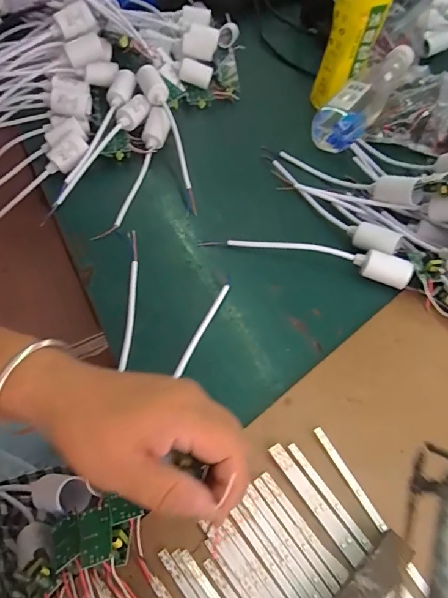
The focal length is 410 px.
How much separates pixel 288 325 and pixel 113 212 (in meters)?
0.23

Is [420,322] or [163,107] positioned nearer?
[420,322]

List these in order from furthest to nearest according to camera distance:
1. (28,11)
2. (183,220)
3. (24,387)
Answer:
(28,11)
(183,220)
(24,387)

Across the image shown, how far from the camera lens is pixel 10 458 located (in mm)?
416

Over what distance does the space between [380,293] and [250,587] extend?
0.28 metres

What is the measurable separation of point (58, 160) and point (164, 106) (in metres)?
0.15

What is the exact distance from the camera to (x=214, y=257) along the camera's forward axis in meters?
0.42

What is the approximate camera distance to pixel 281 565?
0.27m

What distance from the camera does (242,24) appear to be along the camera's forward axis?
2.244ft

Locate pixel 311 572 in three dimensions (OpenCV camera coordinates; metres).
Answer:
(0.057, 0.179, 0.265)

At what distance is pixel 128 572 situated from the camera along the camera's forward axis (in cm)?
25.9

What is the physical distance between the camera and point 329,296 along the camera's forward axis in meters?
0.41

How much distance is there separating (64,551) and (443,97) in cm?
62.5

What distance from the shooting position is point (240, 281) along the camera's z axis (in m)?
0.41

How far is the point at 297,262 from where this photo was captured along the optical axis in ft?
1.41

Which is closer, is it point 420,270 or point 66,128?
point 420,270

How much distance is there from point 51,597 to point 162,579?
0.07 m

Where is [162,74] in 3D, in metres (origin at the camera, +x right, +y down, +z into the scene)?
(-0.085, -0.304, 0.554)

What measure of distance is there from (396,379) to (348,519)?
128 mm

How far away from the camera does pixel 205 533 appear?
0.898 feet

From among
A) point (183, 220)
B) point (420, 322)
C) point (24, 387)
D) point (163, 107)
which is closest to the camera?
point (24, 387)

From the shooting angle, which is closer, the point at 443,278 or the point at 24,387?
the point at 24,387

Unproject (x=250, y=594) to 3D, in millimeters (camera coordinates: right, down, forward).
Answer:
(17, 188, 257)
